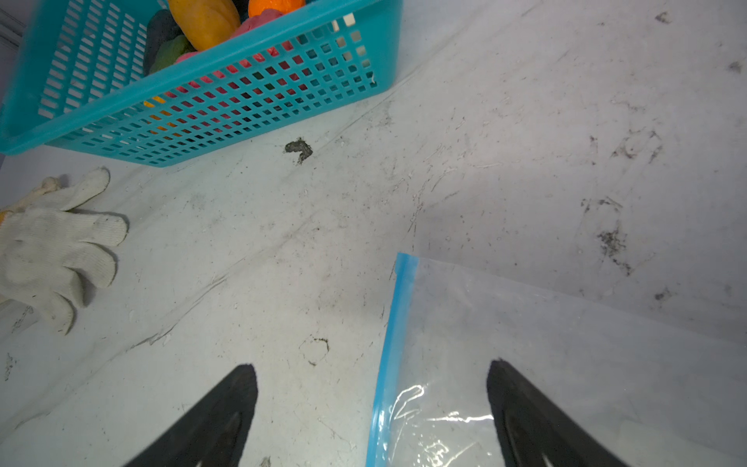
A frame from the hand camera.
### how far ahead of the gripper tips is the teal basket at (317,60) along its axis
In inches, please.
The teal basket: 6.0 inches.

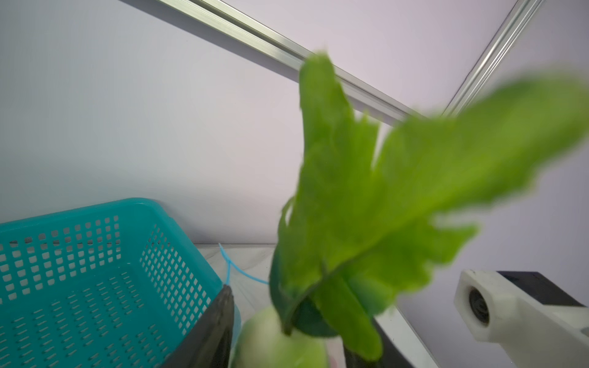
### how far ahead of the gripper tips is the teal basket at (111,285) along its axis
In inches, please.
The teal basket: 6.2 inches.

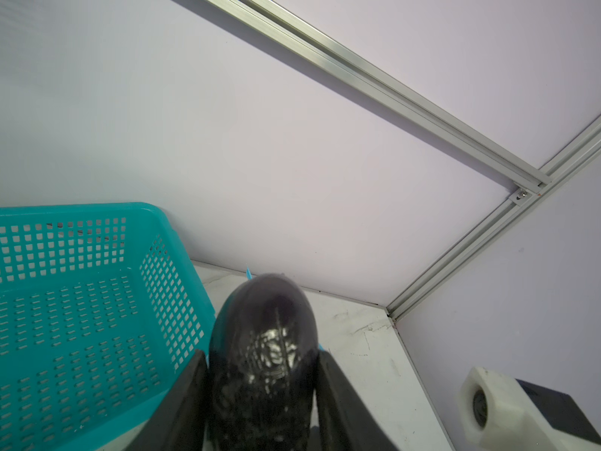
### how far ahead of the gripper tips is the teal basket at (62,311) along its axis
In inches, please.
The teal basket: 7.7 inches.

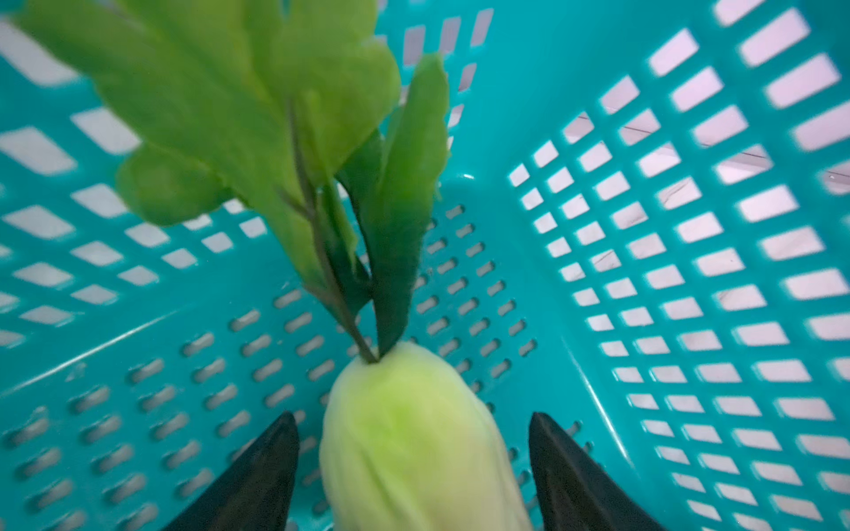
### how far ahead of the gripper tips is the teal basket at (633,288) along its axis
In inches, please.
The teal basket: 1.0 inches.

